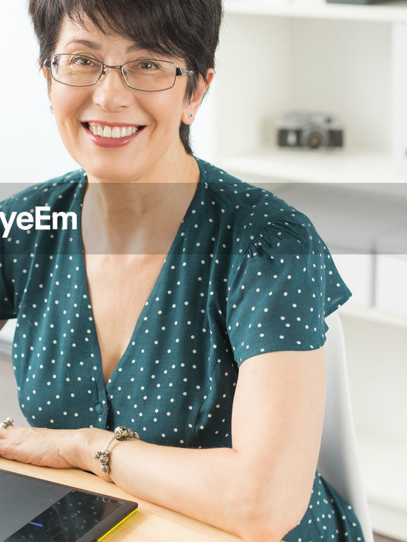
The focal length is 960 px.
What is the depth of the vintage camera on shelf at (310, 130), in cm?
247.9
